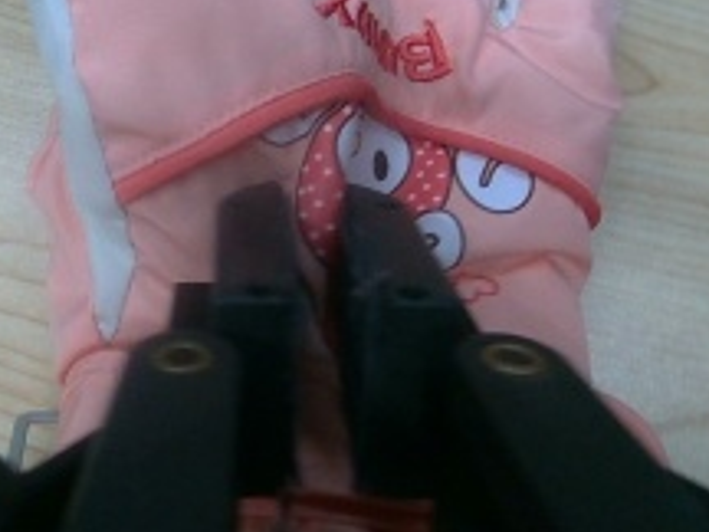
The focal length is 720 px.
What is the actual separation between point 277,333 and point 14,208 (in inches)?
3.16

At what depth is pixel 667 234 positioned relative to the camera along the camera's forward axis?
141 millimetres

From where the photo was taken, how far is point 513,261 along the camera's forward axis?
0.360 feet

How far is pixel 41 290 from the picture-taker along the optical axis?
0.406ft

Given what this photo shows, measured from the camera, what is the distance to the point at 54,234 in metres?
0.123

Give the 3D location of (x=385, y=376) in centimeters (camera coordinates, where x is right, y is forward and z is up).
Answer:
(0.3, 7.8, -1.2)

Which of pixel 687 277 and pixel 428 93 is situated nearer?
pixel 428 93

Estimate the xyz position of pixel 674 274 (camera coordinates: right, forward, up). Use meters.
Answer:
(0.056, 0.139, -0.001)

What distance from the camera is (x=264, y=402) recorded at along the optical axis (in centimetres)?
7.5

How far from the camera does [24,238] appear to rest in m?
0.127

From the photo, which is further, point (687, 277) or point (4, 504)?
point (687, 277)

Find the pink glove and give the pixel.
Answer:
(313, 4)

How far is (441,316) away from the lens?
0.253 feet

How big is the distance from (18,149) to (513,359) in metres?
0.106

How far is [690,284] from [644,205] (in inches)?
0.64

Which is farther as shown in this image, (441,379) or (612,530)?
(441,379)

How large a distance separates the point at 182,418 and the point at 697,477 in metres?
0.097

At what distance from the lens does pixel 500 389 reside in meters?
0.069
